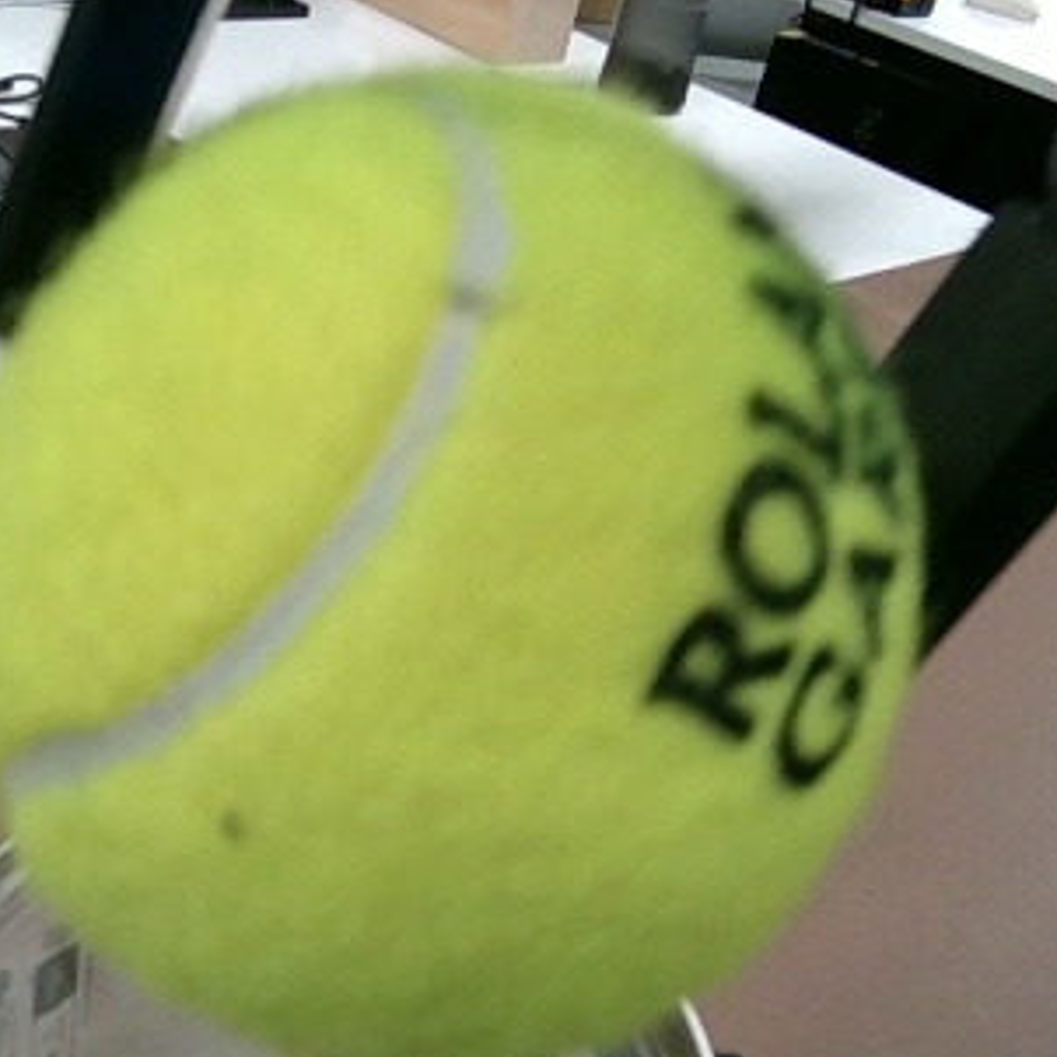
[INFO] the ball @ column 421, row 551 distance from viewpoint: 79 millimetres
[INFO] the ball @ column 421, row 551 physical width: 68 millimetres
